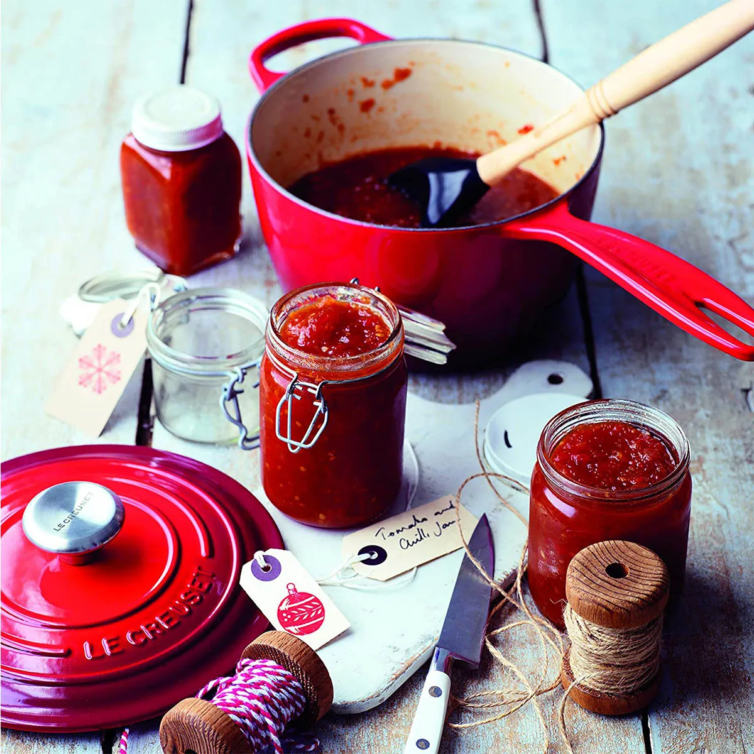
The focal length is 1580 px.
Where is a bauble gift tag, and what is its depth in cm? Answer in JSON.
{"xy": [291, 598], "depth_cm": 80.9}
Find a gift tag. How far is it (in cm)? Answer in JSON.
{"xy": [100, 368], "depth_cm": 93.1}
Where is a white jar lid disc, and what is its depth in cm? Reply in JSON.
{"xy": [521, 432], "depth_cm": 90.5}
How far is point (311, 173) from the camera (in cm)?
103.4
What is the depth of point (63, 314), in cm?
98.1
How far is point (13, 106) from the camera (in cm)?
116.2
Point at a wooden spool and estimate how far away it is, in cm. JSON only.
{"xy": [617, 606], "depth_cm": 71.6}
